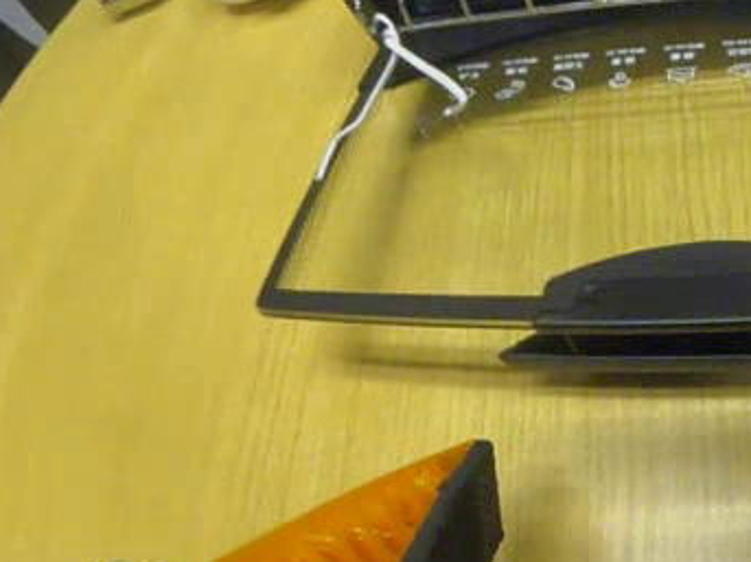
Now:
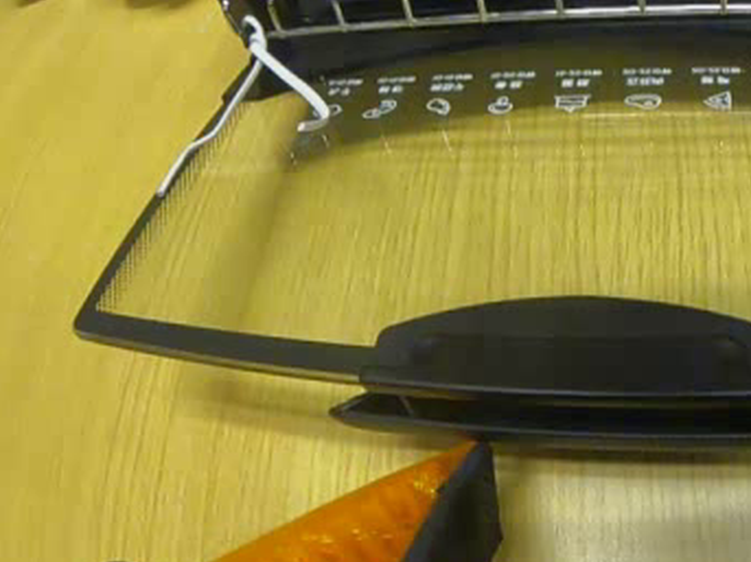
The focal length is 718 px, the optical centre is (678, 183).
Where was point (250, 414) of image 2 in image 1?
[386, 371]
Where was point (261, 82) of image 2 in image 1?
[396, 71]
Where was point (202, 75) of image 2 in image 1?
[317, 73]
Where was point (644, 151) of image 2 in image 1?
[743, 113]
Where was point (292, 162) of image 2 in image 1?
[418, 143]
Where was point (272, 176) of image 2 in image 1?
[401, 155]
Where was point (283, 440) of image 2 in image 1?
[421, 391]
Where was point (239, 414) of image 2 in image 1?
[375, 371]
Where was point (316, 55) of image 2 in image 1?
[440, 45]
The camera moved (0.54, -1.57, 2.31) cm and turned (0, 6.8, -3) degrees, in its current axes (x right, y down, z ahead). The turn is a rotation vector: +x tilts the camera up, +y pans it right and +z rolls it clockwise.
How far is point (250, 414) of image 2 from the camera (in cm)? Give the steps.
Match in image 1: (386, 371)
Lens distortion: too large to triangulate
Depth ≈ 17.0 cm
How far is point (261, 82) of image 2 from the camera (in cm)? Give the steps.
Match in image 1: (396, 71)
Lens distortion: too large to triangulate
Depth ≈ 20.5 cm
